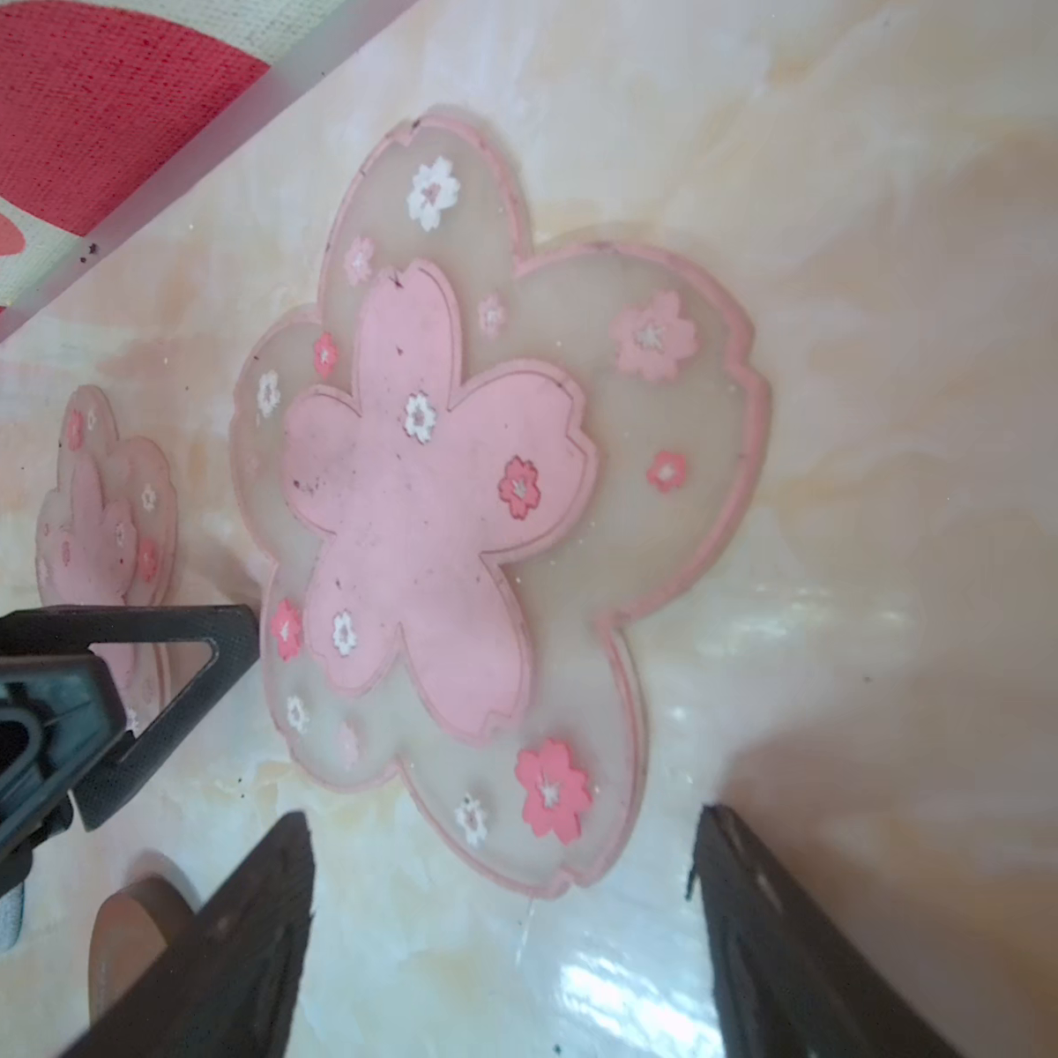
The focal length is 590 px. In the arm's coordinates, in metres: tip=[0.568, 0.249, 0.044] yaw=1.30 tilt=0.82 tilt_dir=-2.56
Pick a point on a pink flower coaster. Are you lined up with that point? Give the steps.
Pink flower coaster: pixel (498, 428)
Going straight down, the gripper lands at: (575, 791)
Offset right in the picture ≈ -0.015 m
Offset up in the picture ≈ 0.066 m
Picture right, in the arm's axes = (cos(yaw), sin(yaw)) = (cos(1.30), sin(1.30)) = (0.267, 0.964)
Picture up, in the arm's axes = (-sin(yaw), cos(yaw)) = (-0.964, 0.267)
Move = offset right · picture right + offset up · picture up = -0.015 · (0.267, 0.964) + 0.066 · (-0.964, 0.267) = (-0.068, 0.003) m
New position = tip + move = (0.568, 0.249) + (-0.068, 0.003) = (0.500, 0.252) m
Distance to move = √((-0.068)² + 0.003²) = 0.068 m
Lined up (within 0.02 m)? 0.068 ≥ 0.02, so no
